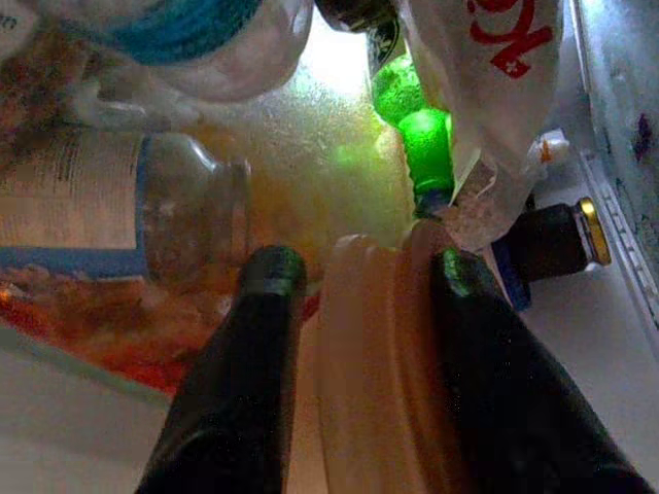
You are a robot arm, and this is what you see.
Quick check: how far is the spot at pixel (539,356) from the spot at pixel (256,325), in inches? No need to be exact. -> about 2 in
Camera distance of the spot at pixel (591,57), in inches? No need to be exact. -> about 14 in
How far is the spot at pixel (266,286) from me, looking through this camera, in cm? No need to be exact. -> about 8 cm
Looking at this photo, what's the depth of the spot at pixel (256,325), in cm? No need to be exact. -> about 7 cm
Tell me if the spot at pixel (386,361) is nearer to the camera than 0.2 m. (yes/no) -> yes
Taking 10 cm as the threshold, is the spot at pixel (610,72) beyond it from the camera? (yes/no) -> yes
